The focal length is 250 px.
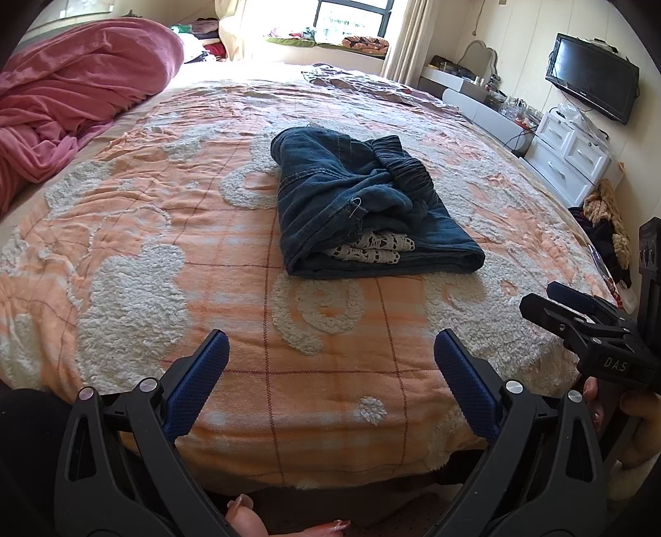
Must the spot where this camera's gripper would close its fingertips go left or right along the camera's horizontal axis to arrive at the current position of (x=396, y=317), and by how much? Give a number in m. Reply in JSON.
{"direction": "right", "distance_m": 0.047}

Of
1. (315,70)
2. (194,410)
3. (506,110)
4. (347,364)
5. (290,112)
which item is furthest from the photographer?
(506,110)

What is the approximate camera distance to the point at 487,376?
0.070 meters

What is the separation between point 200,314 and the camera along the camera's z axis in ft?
0.468

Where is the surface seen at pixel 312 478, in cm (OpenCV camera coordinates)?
(-1.1, 13.3, 11.6)

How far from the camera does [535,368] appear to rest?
161mm

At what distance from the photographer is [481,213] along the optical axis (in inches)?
12.56

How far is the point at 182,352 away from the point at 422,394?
0.492ft

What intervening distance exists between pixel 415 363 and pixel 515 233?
0.291 meters

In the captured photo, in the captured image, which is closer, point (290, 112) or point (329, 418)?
point (329, 418)

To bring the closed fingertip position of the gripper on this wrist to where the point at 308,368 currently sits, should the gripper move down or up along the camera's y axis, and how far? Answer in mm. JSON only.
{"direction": "down", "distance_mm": 26}

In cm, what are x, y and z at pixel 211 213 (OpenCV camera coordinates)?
(-11.1, -4.8, 21.8)

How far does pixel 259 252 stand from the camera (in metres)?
0.189

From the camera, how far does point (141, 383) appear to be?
0.061 meters

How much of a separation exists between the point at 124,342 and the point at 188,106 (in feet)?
1.959

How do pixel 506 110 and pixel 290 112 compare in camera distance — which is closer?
pixel 290 112

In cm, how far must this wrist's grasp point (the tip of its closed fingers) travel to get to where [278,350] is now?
3.6

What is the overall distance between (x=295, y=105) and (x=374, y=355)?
57.9 cm

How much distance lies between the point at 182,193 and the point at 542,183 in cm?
88.7

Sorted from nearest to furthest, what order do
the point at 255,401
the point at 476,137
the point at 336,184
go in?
the point at 255,401, the point at 336,184, the point at 476,137

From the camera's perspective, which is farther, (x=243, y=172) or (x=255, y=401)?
(x=243, y=172)

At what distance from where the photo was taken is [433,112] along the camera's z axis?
803mm

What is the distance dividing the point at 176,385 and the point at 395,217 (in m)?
0.179

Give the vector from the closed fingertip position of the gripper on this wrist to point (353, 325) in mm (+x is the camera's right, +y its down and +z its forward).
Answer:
(15, 5, 29)

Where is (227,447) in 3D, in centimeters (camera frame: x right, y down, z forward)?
(-5.7, 10.2, 10.5)

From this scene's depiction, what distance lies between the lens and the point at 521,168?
1.938 feet

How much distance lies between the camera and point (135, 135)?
328 mm
